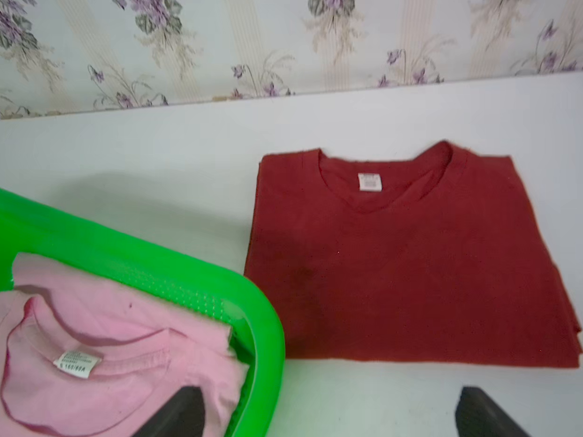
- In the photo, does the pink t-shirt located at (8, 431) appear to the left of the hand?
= Yes
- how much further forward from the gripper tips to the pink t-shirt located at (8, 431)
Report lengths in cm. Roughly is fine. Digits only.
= 9
